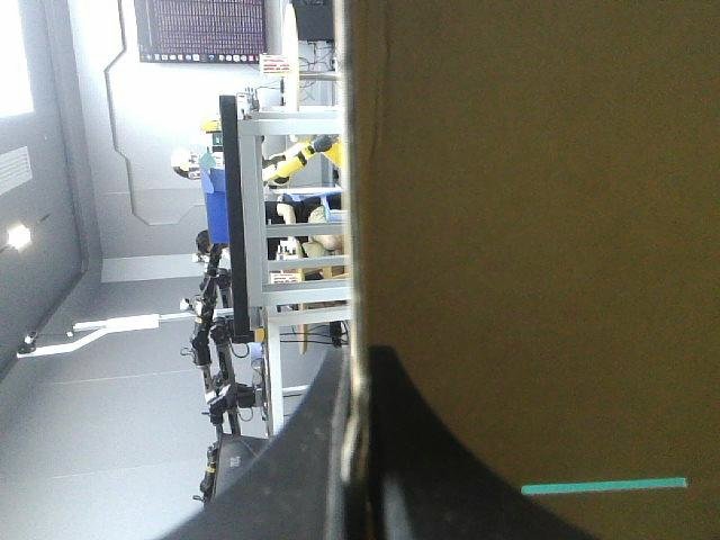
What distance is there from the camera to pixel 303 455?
78 mm

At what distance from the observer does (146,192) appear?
4.71 metres

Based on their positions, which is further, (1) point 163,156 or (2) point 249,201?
(1) point 163,156

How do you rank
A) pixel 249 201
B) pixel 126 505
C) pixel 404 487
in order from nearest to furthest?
1. pixel 404 487
2. pixel 249 201
3. pixel 126 505

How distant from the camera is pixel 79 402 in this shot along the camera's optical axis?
11.491 feet

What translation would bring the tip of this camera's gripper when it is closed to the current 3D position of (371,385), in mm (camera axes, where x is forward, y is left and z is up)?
(-22, -1, 6)

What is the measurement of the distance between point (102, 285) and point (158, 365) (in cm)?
140.9

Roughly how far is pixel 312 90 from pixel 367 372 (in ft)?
13.94

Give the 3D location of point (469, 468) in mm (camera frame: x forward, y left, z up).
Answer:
(73, -15, -29)

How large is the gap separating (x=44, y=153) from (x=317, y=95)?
2088 millimetres

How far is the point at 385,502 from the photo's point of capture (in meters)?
0.07

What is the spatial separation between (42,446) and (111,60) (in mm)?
2820

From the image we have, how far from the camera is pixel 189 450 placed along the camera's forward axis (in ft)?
10.46

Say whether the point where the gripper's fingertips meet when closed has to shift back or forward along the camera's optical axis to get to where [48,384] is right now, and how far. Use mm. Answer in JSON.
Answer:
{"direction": "forward", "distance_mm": 3518}

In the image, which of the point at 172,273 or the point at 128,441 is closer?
the point at 128,441

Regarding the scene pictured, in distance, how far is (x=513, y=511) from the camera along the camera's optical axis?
0.06 meters

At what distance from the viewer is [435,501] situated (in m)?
0.07

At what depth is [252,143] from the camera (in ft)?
3.95

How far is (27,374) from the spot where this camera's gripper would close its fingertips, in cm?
428.4

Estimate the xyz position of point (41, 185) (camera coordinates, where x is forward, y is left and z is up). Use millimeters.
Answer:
(4176, 2334, 427)

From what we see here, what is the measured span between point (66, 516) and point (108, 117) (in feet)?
9.64

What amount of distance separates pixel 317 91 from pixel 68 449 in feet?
9.36

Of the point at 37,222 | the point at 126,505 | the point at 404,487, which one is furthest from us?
the point at 37,222

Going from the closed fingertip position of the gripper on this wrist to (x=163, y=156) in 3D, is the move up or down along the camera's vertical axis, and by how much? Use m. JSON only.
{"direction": "up", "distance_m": 0.743}

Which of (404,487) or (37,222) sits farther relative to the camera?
(37,222)

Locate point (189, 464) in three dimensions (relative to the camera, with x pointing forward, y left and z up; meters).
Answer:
(3.100, 0.916, -1.227)

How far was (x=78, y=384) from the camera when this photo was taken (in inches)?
143.54
